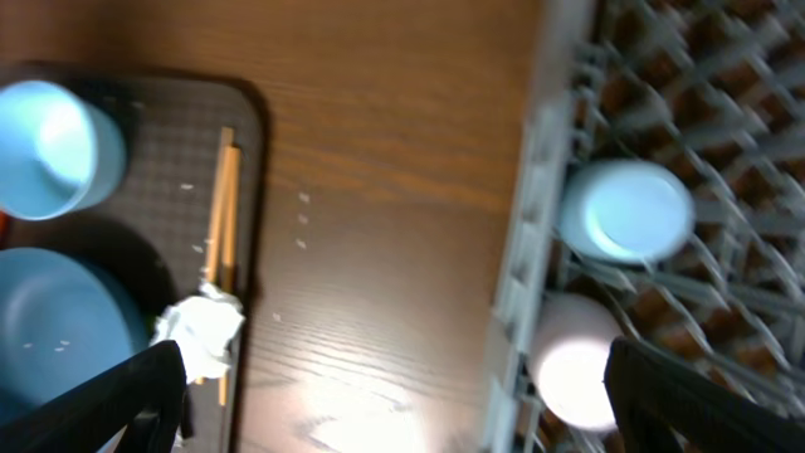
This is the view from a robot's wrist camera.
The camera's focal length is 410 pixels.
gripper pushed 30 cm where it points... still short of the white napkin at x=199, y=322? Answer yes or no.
no
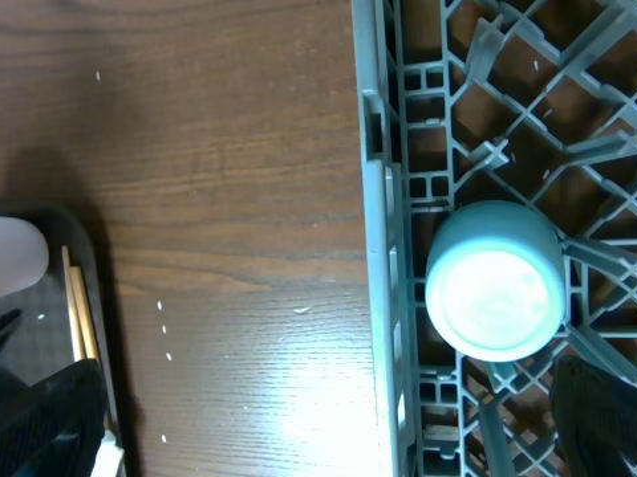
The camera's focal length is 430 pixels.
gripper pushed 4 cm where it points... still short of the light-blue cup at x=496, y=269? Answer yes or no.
yes
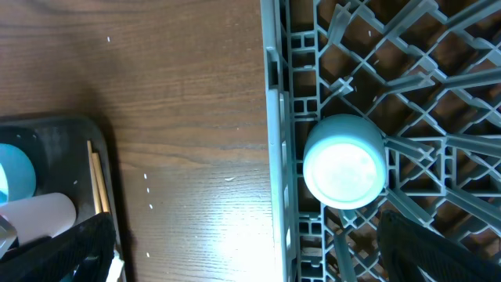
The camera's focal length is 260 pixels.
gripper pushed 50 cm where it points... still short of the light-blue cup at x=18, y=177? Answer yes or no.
no
